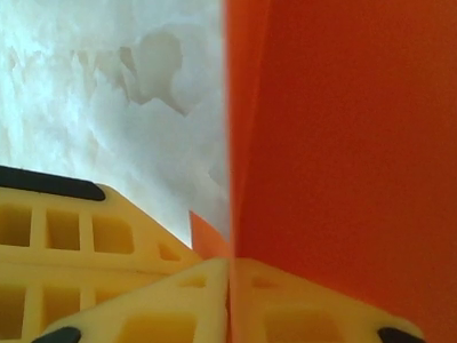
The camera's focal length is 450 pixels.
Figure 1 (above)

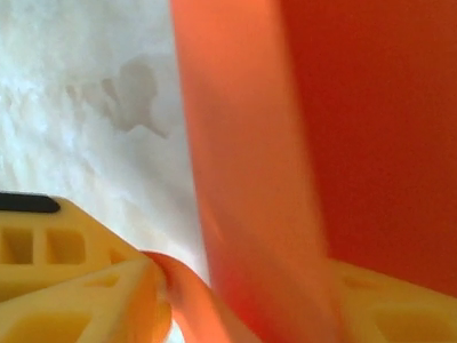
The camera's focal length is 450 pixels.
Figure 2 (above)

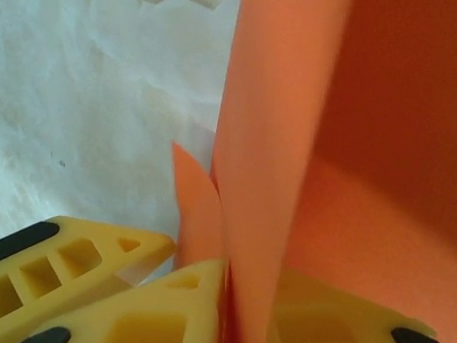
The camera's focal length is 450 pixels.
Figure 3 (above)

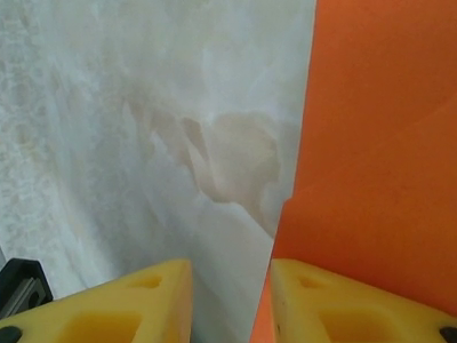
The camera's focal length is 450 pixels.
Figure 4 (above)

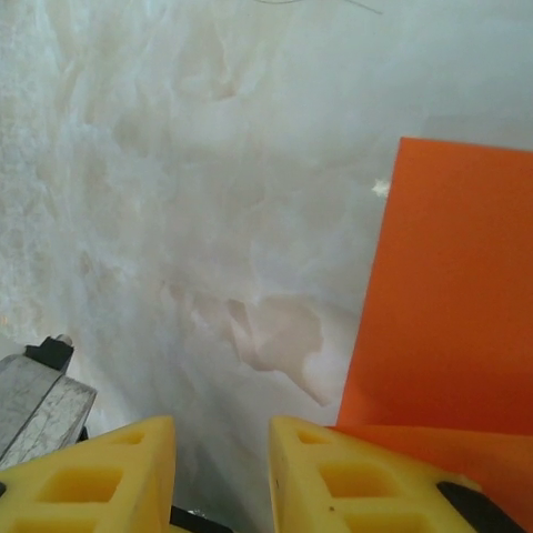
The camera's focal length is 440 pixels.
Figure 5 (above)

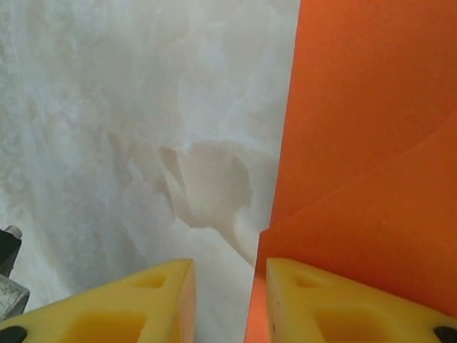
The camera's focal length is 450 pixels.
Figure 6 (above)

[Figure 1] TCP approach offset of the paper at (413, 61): 1.3 centimetres
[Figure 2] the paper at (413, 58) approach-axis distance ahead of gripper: 1.4 centimetres
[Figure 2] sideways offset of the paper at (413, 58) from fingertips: Right 3.5 centimetres
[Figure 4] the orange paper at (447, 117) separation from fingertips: 5.5 centimetres
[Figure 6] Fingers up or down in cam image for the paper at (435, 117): Up
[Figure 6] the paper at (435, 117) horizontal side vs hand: Right
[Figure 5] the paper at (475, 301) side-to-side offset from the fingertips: Right 4.9 centimetres
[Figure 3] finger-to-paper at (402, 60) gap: 5.8 centimetres
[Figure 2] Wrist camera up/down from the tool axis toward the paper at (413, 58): Up
